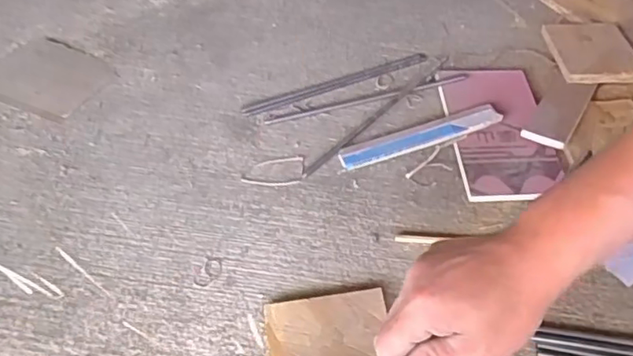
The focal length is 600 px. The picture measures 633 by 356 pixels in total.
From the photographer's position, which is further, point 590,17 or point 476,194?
point 590,17

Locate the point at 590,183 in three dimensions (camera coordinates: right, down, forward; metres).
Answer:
(0.159, 0.003, 0.328)

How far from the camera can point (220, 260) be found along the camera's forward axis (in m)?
0.60

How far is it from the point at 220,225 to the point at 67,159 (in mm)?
205

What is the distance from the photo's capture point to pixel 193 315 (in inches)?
21.96

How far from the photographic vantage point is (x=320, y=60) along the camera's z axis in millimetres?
825

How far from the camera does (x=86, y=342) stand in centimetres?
54.5

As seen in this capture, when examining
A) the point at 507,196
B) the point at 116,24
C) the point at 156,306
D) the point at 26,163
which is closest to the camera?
the point at 156,306

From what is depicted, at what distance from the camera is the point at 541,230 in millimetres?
333

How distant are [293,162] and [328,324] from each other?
0.724 ft

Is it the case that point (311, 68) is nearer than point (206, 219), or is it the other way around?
point (206, 219)

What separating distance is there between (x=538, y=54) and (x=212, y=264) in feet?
1.78

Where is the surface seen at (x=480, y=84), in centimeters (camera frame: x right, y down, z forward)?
(21.3, -12.2, 75.7)

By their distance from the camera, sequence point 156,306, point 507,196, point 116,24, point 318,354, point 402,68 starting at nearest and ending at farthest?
point 318,354
point 156,306
point 507,196
point 402,68
point 116,24

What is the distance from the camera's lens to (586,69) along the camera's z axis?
2.421 ft

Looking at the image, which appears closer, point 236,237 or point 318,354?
point 318,354

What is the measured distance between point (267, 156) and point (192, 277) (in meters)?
0.17

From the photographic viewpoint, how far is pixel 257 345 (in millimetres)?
531

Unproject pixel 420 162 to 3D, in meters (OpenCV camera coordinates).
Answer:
(0.120, -0.018, 0.675)

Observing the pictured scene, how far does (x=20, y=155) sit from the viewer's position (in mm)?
716

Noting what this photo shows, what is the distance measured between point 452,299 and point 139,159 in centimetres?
47.4

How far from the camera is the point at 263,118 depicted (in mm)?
742

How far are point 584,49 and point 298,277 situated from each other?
1.689 feet
